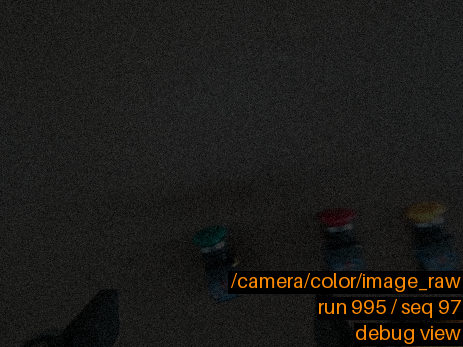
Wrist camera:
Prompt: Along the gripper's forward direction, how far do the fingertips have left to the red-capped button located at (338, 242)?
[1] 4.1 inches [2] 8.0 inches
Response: 2

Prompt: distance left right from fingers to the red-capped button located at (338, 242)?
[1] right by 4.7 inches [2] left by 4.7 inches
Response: 1

